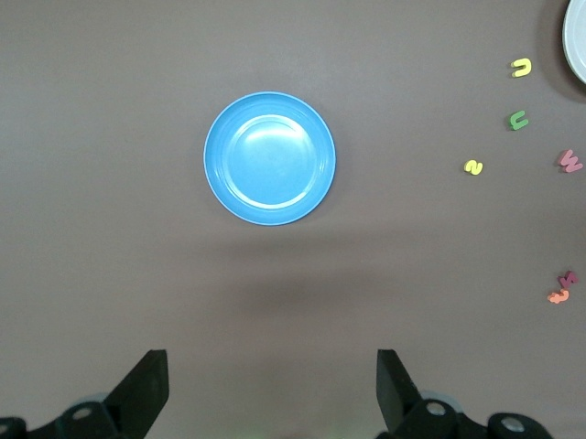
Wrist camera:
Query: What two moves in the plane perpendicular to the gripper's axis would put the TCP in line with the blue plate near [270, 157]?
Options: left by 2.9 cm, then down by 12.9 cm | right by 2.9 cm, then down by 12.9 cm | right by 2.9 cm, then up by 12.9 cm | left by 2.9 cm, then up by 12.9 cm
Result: left by 2.9 cm, then up by 12.9 cm
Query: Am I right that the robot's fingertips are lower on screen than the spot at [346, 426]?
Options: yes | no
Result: no
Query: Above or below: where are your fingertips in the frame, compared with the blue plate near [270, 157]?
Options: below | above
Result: below
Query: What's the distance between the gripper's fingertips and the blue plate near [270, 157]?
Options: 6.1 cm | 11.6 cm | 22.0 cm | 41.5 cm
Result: 41.5 cm
